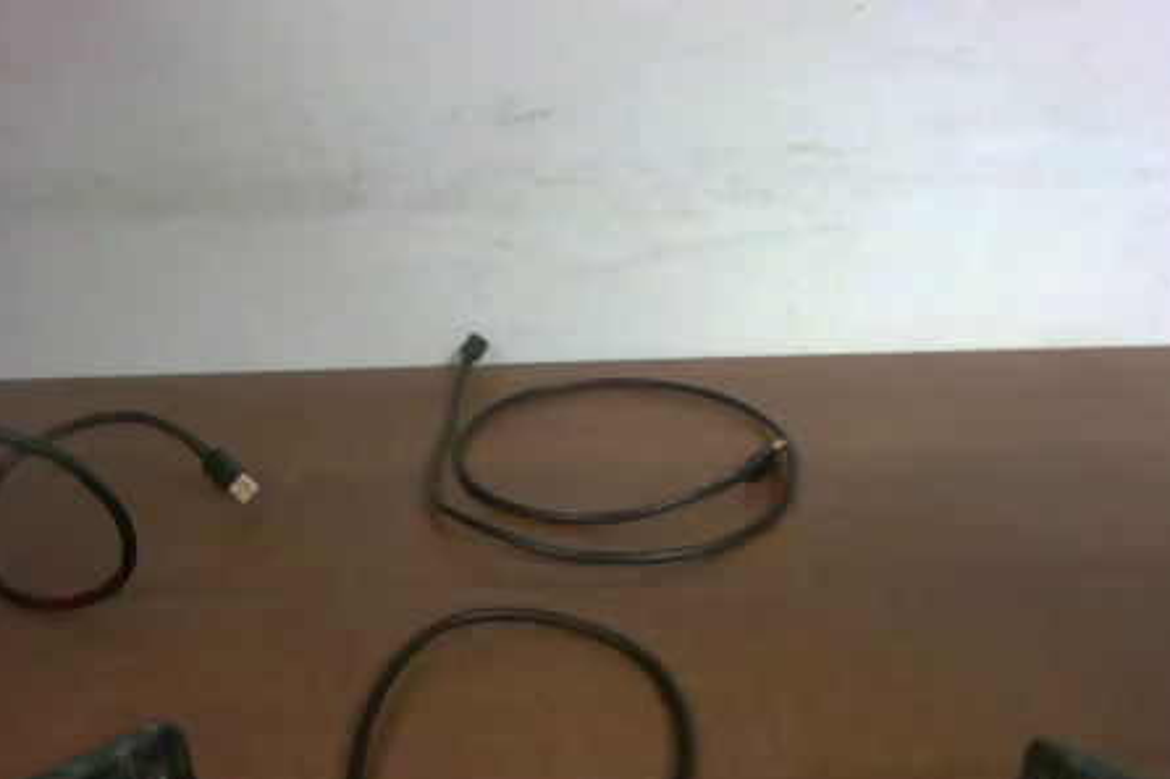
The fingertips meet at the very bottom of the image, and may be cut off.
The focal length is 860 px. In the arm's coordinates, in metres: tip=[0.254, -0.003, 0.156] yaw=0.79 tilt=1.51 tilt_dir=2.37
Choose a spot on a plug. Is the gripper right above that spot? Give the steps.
Plug: pixel (226, 473)
Going straight down, the gripper lands: below the picture
Error right in the picture ~ -0.222 m
Error up in the picture ~ 0.336 m
Picture right, in the arm's axes = (cos(yaw), sin(yaw)) = (cos(0.79), sin(0.79)) = (0.704, 0.710)
Picture up, in the arm's axes = (-sin(yaw), cos(yaw)) = (-0.710, 0.704)
Move = error right * picture right + error up * picture up = -0.222 * (0.704, 0.710) + 0.336 * (-0.710, 0.704) = (-0.395, 0.079) m
New position = tip + move = (0.254, -0.003) + (-0.395, 0.079) = (-0.141, 0.076) m
Length of the move = sqrt((-0.395)**2 + 0.079**2) = 0.403 m
Lined up (within 0.02 m)? 0.403 >= 0.02, so no
